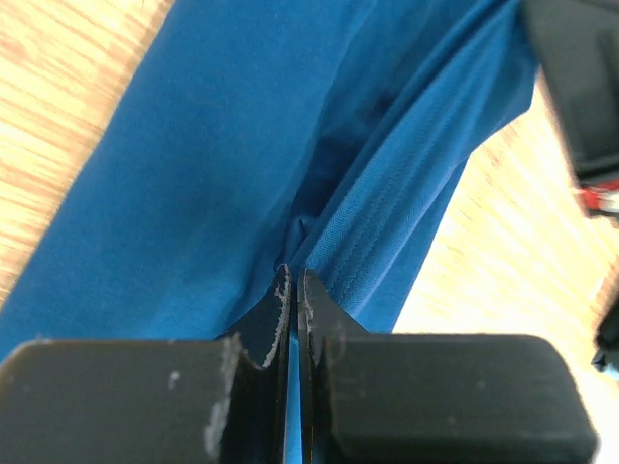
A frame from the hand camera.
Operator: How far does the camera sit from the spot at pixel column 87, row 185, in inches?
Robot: approx. 5.0 inches
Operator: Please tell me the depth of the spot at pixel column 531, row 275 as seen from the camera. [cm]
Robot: approx. 33.3 centimeters
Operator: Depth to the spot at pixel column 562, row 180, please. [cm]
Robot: approx. 31.6 centimeters
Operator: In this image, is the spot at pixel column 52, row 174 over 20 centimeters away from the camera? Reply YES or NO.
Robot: NO
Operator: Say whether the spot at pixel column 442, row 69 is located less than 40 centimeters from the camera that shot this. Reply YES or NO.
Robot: YES
